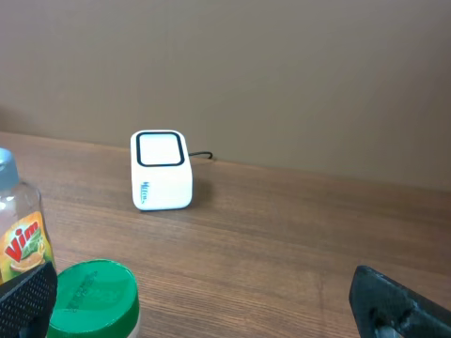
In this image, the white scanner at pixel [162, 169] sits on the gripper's left.
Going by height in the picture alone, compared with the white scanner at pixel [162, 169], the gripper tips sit lower.
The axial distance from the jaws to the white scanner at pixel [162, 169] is 0.335 meters.
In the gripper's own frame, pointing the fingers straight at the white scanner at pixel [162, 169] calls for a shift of 0.064 meters left and 0.117 meters down.
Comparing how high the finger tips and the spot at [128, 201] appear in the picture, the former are lower.
